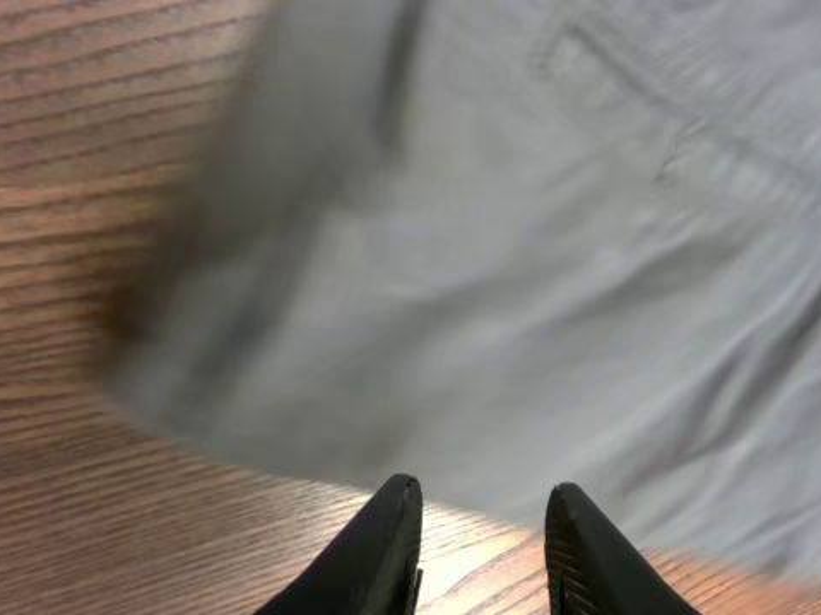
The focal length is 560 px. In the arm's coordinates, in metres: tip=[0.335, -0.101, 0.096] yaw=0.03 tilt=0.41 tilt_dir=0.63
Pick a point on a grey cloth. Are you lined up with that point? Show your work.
Grey cloth: at (529, 279)
Going straight down, the gripper lands at: (381, 338)
Gap right in the picture ≈ 0.056 m
Gap up in the picture ≈ 0.018 m
Picture right, in the arm's axes = (cos(yaw), sin(yaw)) = (cos(0.03), sin(0.03)) = (1.000, 0.030)
Picture up, in the arm's axes = (-sin(yaw), cos(yaw)) = (-0.030, 1.000)
Move = gap right × picture right + gap up × picture up = 0.056 × (1.000, 0.030) + 0.018 × (-0.030, 1.000) = (0.055, 0.020) m
New position = tip + move = (0.335, -0.101) + (0.055, 0.020) = (0.390, -0.081) m
Length of the move = √(0.055² + 0.020²) = 0.059 m
Lined up (within 0.02 m)? 0.059 ≥ 0.02, so no
